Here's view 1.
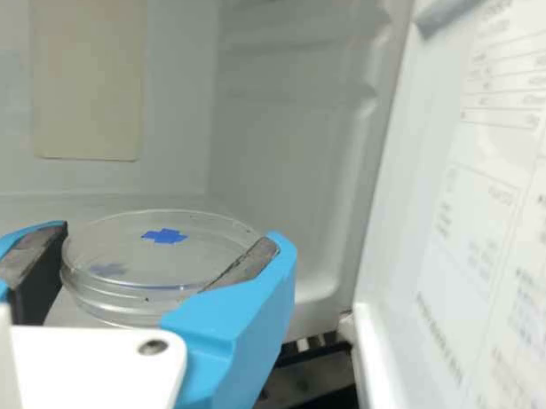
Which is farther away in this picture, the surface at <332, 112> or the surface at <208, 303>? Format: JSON {"estimate": "surface at <332, 112>"}
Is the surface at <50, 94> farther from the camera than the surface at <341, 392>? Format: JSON {"estimate": true}
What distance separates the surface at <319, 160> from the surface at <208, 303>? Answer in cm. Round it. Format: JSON {"estimate_cm": 24}
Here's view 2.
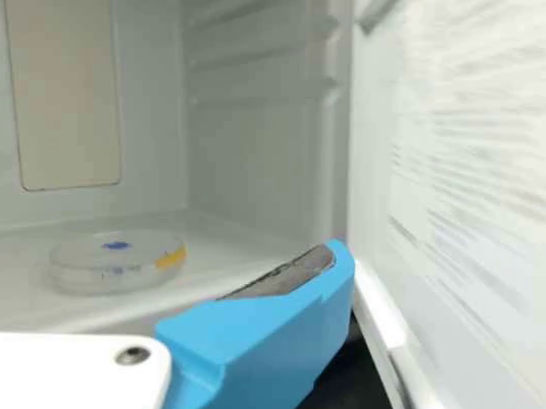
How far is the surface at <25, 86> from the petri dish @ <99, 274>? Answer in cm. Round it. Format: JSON {"estimate_cm": 29}
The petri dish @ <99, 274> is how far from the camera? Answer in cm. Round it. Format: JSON {"estimate_cm": 31}
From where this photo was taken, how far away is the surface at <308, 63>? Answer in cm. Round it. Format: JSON {"estimate_cm": 37}
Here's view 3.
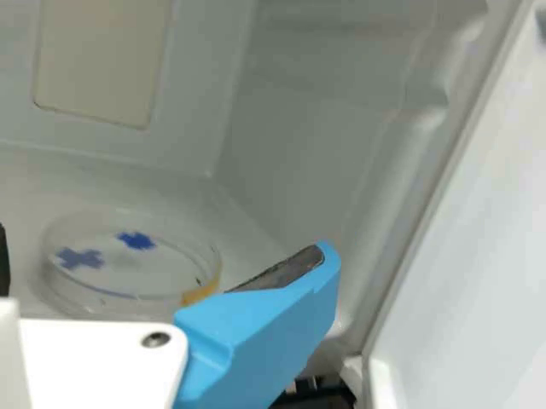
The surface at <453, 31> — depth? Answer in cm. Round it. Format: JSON {"estimate_cm": 19}
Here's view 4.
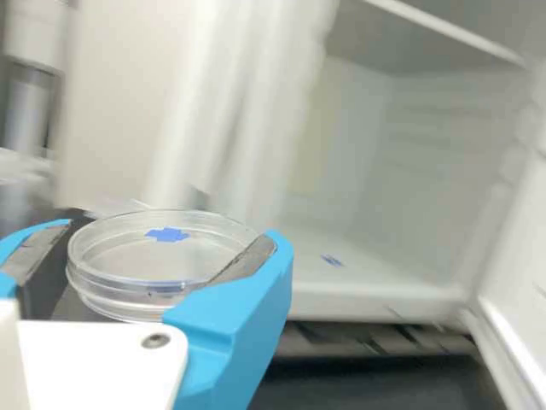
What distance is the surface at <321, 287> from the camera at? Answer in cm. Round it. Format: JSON {"estimate_cm": 39}
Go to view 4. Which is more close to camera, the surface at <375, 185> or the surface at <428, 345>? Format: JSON {"estimate": "surface at <428, 345>"}
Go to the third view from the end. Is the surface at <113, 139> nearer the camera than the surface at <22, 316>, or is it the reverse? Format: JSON {"estimate": "surface at <22, 316>"}
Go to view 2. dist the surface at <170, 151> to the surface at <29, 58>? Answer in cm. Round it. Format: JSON {"estimate_cm": 18}
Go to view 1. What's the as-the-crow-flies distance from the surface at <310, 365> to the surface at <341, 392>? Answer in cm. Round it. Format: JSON {"estimate_cm": 3}
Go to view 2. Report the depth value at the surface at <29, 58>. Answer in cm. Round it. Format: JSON {"estimate_cm": 48}
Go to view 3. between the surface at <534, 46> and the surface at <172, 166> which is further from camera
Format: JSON {"estimate": "surface at <172, 166>"}
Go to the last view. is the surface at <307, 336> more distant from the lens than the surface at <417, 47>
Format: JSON {"estimate": false}
